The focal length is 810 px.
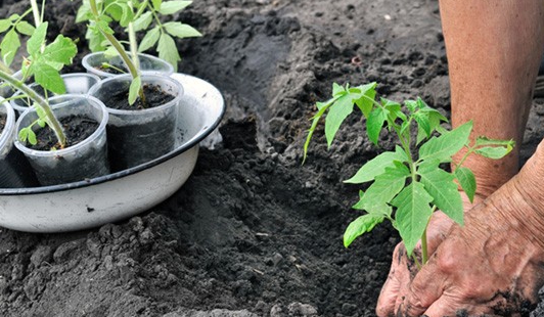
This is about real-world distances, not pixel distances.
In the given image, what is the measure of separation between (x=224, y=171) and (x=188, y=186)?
17 cm

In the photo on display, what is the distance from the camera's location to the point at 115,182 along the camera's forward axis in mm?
2330

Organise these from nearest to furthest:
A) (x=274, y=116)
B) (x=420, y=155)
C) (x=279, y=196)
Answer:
(x=420, y=155)
(x=279, y=196)
(x=274, y=116)

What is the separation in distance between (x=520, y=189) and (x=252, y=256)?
2.76 ft

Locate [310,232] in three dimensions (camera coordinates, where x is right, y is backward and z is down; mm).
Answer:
(127, -2671, 246)

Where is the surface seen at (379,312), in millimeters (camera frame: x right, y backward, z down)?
(310, -2310, 442)

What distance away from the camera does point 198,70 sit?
378 centimetres

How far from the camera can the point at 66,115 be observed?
2.49 m

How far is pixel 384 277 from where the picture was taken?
2.53m

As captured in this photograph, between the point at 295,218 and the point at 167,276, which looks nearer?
the point at 167,276

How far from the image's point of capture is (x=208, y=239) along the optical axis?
8.19ft

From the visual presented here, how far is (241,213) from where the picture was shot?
264 cm

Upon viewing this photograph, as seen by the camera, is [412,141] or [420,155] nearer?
[420,155]

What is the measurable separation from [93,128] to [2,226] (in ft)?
1.37

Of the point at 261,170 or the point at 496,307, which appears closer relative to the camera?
the point at 496,307

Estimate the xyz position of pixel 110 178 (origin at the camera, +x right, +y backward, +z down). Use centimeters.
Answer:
(-45, -228, 6)

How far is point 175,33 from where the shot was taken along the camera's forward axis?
280cm

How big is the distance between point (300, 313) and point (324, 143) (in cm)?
102

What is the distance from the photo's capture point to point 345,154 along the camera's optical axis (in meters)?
2.91

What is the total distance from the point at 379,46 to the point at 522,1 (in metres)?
1.45

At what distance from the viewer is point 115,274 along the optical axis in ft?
7.32

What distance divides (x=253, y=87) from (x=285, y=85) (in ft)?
0.92

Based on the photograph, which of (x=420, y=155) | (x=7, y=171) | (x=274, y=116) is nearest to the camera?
(x=420, y=155)
